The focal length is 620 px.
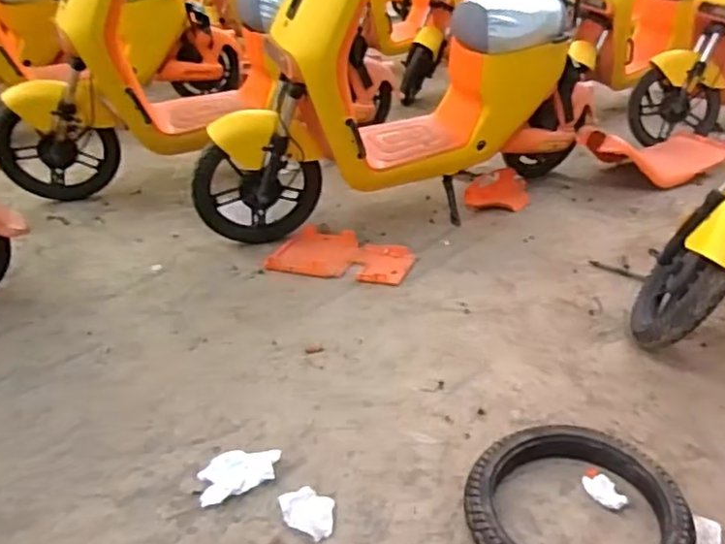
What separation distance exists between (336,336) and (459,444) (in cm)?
41.5

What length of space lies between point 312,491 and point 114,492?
327 mm

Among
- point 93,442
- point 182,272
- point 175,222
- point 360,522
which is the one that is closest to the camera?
point 360,522

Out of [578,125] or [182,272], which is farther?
[578,125]

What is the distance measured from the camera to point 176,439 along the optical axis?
1208mm

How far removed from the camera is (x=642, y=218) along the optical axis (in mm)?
1972

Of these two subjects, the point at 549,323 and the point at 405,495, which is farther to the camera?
the point at 549,323

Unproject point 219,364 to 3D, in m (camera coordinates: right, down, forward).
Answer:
(-0.307, 0.201, 1.392)

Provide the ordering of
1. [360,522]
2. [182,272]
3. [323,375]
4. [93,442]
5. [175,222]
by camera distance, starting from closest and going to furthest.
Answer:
[360,522]
[93,442]
[323,375]
[182,272]
[175,222]

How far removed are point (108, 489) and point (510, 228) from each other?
130.2cm

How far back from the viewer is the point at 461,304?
155.8 cm

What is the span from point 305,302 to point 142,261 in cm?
51.8

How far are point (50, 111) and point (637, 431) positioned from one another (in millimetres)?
1883

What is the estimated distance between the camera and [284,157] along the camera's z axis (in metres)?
1.756

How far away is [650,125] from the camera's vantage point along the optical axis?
2.587 m

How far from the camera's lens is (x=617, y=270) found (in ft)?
5.502

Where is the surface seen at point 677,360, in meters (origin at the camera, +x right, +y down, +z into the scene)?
(0.717, 0.201, 1.348)

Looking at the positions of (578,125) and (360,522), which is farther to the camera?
(578,125)

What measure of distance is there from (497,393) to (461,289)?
15.54 inches

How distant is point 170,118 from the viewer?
214.0 cm

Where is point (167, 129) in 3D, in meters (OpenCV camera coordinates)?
(-0.643, -0.476, 2.151)

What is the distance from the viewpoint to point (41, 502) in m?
1.066

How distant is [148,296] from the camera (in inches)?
65.62
